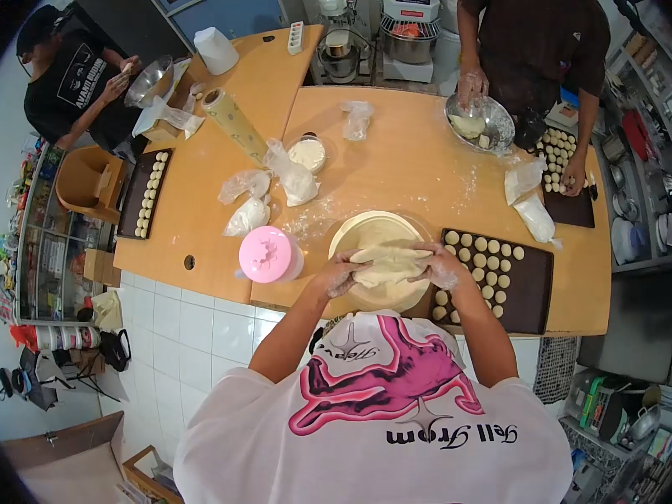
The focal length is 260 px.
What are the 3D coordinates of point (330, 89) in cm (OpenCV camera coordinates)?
(-2.4, -54.2, 73.7)

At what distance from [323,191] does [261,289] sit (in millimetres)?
311

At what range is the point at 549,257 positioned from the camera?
54.6 centimetres

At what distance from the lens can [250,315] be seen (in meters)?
1.410

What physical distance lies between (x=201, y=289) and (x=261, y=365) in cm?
44.6

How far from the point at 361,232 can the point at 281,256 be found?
0.223 m

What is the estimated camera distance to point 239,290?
678 millimetres

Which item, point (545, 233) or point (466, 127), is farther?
point (466, 127)

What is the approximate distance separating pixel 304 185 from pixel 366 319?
366 millimetres

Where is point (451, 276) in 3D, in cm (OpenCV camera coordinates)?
(21.4, 4.5, 44.7)

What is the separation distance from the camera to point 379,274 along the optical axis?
0.482m

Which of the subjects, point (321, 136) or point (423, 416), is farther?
point (321, 136)

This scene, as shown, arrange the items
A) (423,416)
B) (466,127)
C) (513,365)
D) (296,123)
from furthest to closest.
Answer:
1. (296,123)
2. (466,127)
3. (513,365)
4. (423,416)

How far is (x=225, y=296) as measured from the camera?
0.688 m

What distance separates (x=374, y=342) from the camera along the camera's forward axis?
367 mm

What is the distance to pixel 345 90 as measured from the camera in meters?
0.727

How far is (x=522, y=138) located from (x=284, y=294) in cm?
82.1

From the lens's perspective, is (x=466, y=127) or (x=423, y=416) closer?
(x=423, y=416)

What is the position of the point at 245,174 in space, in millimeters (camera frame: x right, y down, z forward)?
(-269, -227, 706)

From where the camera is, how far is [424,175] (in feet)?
2.153

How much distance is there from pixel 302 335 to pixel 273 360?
0.075m

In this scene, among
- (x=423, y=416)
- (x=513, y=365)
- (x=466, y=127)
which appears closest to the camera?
(x=423, y=416)

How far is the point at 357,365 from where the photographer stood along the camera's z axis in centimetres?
31.0
